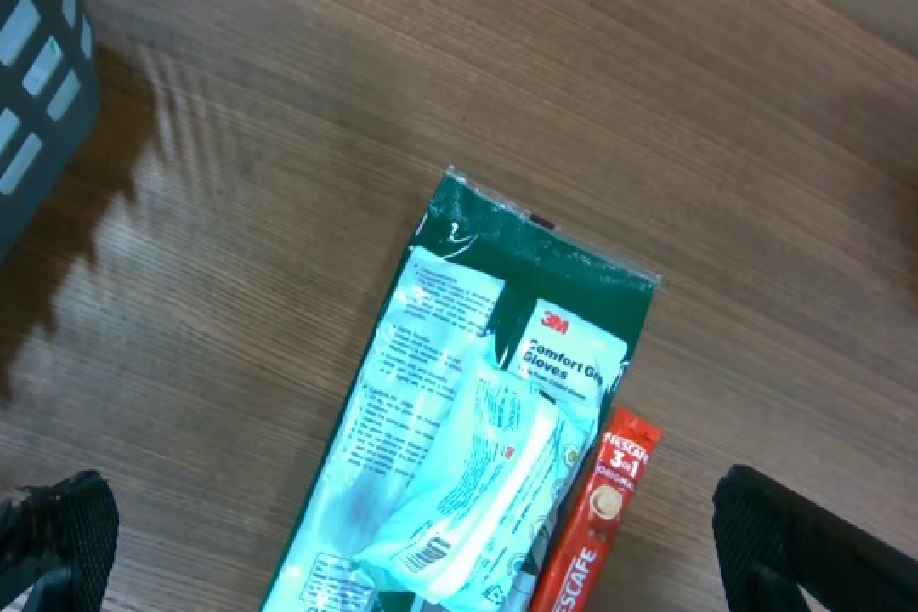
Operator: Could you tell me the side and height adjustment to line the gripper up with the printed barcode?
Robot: 0.004m to the right and 0.129m down.
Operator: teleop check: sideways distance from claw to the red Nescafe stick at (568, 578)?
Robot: 0.073m to the right.
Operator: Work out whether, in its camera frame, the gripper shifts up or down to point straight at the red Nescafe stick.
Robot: Down.
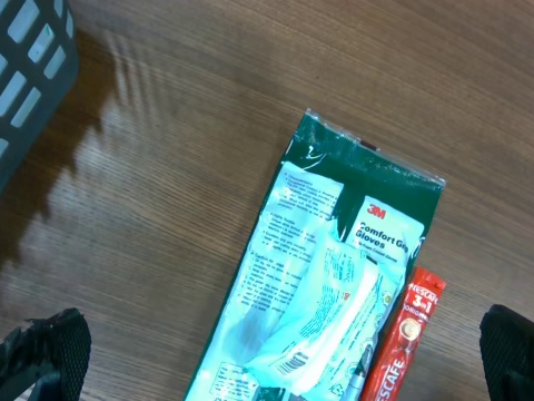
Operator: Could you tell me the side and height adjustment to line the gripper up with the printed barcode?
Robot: 0.004m to the right and 0.129m down.
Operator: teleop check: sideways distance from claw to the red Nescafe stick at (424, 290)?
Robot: 0.110m to the right.
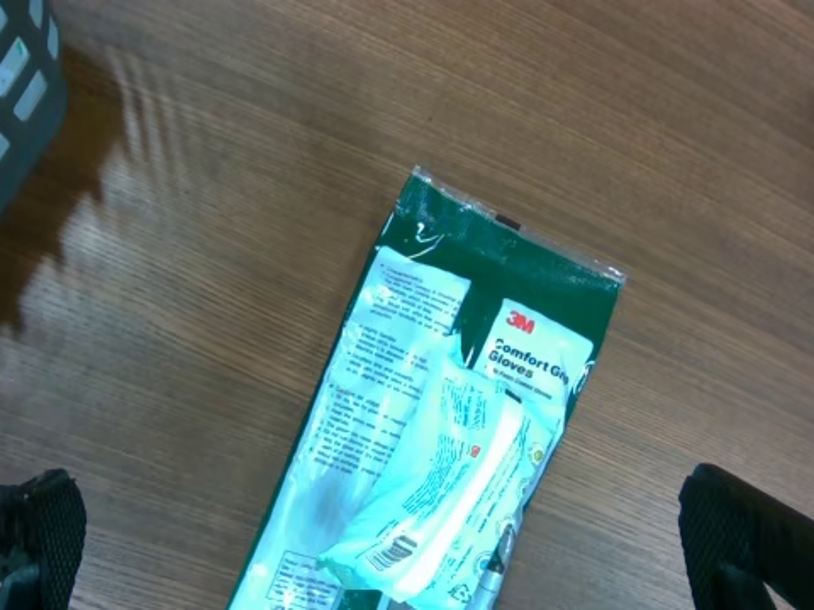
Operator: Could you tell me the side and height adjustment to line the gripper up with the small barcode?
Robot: 0.004m to the right and 0.128m down.
